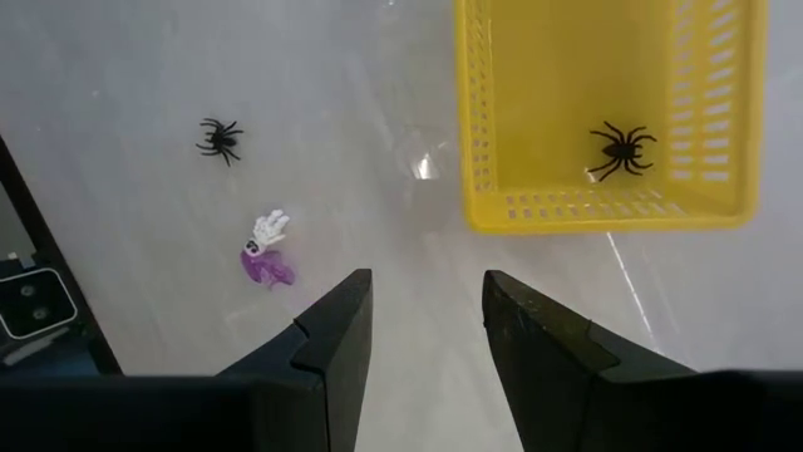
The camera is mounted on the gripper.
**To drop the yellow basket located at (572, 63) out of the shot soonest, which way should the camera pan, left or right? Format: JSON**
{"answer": "left"}

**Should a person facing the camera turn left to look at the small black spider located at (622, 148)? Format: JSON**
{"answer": "yes"}

